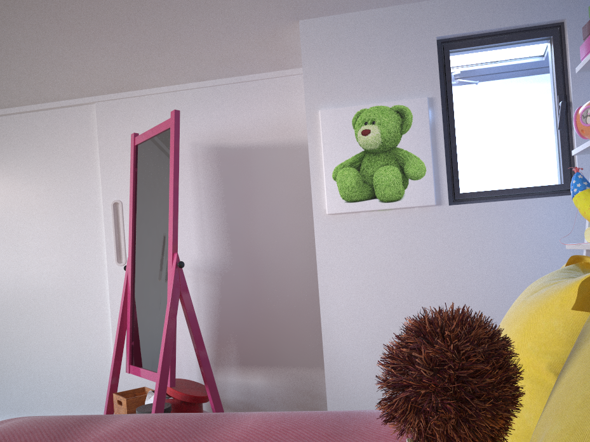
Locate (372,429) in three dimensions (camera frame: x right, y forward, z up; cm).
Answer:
(17, 118, -45)

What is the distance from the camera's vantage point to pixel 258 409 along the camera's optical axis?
279 cm

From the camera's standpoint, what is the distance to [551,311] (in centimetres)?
79

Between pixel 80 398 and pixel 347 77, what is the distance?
7.15ft

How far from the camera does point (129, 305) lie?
2627mm

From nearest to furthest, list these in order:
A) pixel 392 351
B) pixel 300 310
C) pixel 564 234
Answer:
pixel 392 351, pixel 564 234, pixel 300 310

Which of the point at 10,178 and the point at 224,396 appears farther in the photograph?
the point at 10,178

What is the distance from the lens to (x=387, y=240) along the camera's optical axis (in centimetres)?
233

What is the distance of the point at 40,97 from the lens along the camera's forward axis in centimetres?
303

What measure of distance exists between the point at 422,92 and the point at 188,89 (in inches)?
48.2

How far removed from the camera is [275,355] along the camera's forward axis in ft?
9.13

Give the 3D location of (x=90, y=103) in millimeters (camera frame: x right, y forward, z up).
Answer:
(-1093, 3056, 626)

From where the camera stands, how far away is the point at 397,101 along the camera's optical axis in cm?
233

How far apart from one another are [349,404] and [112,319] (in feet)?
4.54

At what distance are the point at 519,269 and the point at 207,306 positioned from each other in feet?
4.95

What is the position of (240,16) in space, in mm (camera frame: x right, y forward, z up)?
(-229, 2416, 858)

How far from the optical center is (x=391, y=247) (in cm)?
233

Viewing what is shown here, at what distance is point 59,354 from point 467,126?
7.88 ft

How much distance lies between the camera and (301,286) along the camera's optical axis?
2.77 m

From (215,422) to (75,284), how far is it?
199 cm

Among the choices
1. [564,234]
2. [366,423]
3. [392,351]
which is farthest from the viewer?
[564,234]

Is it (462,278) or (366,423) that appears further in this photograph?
(462,278)

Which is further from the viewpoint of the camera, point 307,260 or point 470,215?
point 307,260
